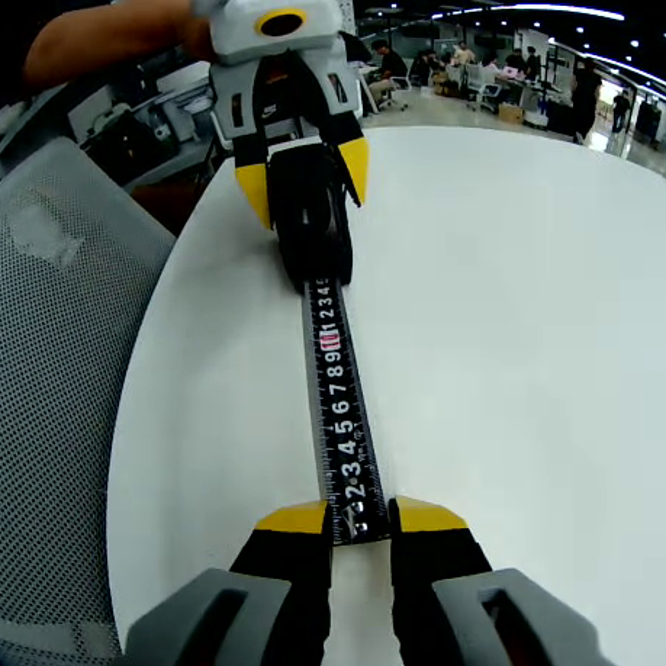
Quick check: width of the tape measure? 0.024 m wide.
